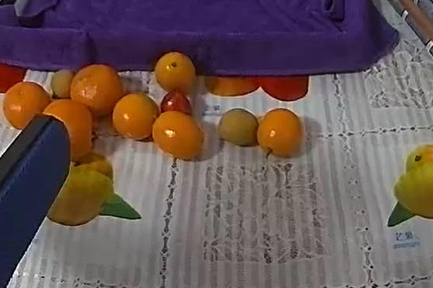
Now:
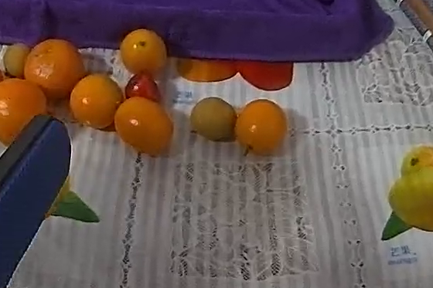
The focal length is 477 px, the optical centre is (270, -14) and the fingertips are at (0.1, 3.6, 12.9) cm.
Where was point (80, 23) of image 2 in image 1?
[117, 49]
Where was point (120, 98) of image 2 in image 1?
[156, 113]
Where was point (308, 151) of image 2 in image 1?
[323, 152]
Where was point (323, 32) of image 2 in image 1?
[335, 47]
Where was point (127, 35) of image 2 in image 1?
[160, 58]
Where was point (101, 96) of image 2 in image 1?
[140, 112]
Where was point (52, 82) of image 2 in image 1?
[96, 101]
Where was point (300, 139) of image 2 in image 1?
[315, 142]
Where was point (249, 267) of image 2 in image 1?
[271, 252]
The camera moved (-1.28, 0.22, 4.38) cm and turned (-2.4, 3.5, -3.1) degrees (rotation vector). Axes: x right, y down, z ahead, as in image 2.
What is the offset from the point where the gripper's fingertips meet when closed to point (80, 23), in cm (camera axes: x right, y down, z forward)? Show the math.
Match in image 1: (117, 49)
Lens distortion: too large to triangulate
Depth ≈ 32.0 cm
Right of the camera ≈ -13.6 cm
Down from the camera ≈ 2.7 cm
From the fingertips = (right, down, depth) − fingertips = (-13.6, 2.7, 32.0) − (0.1, 3.6, 12.9) = (-13.7, -0.9, 19.1) cm
Between the fingers? no
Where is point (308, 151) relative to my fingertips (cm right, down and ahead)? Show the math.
Match in image 1: (323, 152)
Lens distortion: small
Without the rotation = (323, 152) rotated by (2.4, -3.5, 3.1) degrees = (285, 131)
Shift in x = 285 − 308 = -23 px
Pixels from centre = 285 − 270 = 15 px
Depth = (focal length × move right − pixels from centre × move ahead) / shift = (477 × (-1.28) − 15 × 4.38) / (-23) = (-610.56 − 65.7) / (-23) = -676.26 / (-23) = 29.4 cm
Right of the camera ≈ 2.5 cm
Down from the camera ≈ 10.7 cm
From the fingertips = (right, down, depth) − fingertips = (2.5, 10.7, 29.4) − (0.1, 3.6, 12.9) = (2.4, 7.1, 16.5) cm
Between the fingers? no
